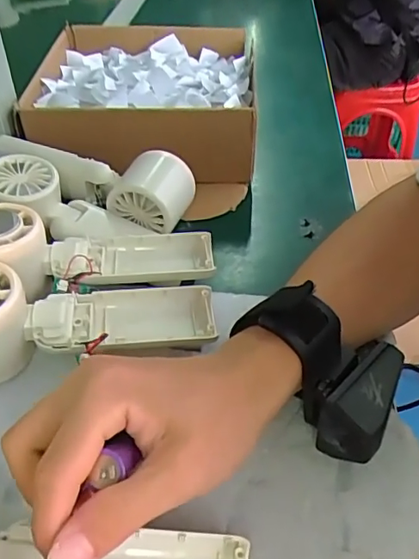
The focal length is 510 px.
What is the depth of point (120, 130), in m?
0.472
